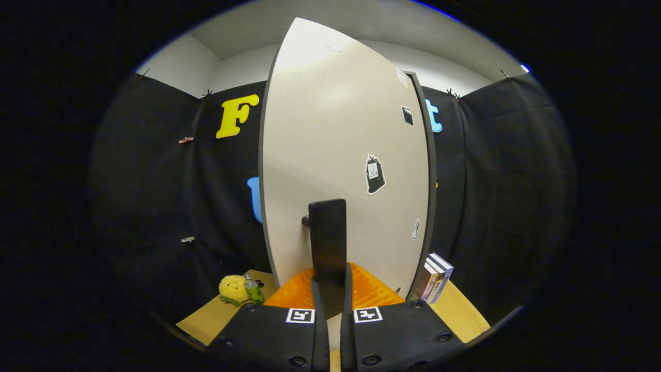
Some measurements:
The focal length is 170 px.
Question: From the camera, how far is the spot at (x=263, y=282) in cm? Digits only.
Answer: 69.6

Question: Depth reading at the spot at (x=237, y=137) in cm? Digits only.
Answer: 77.3

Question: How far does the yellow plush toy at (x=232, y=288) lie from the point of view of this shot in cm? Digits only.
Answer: 49.0

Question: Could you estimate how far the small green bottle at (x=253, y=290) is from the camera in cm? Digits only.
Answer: 49.4

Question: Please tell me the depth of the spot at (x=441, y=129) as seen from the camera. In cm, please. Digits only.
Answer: 84.2

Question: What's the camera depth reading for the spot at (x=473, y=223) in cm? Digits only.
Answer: 77.9

